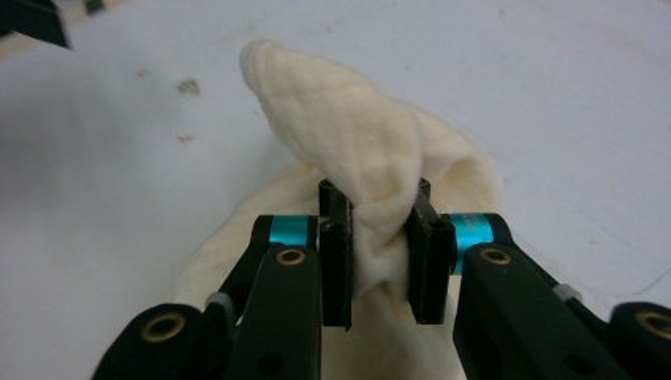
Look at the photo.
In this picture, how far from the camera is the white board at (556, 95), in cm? Relative to the camera, the white board at (556, 95) sits at a depth of 22.7cm.
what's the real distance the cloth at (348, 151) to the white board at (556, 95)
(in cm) The cloth at (348, 151) and the white board at (556, 95) sit about 20.0cm from each other.
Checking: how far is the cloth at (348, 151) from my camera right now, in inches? From the lens, the cloth at (348, 151) is about 3.8in away.
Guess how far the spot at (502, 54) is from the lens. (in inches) Seen from the camera, the spot at (502, 54) lies at a depth of 10.0in.
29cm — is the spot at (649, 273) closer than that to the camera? Yes
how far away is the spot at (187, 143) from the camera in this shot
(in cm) Relative to the camera, the spot at (187, 143) sits at a depth of 24.2cm.
